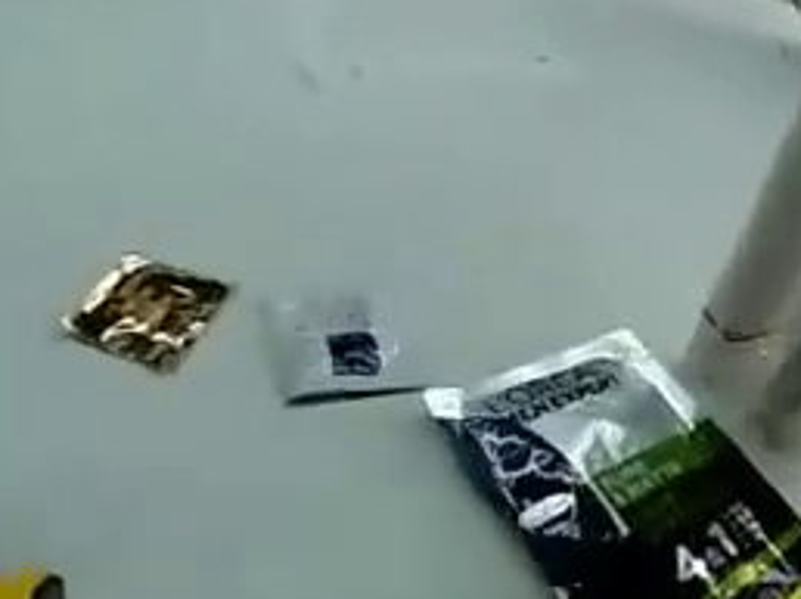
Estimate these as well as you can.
**Question:** Would you mind estimating how wide the little white sachet is in cm? Return JSON.
**Answer:** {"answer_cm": 5.5}

**Question:** What distance is there between the black-and-green packet located at [675, 560] and the little white sachet located at [336, 352] in cm? Return JSON.
**Answer:** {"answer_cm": 16.7}

**Question:** Now determine: the black-and-green packet or the little white sachet, which is farther from the camera? Return JSON.
**Answer:** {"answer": "little white sachet"}

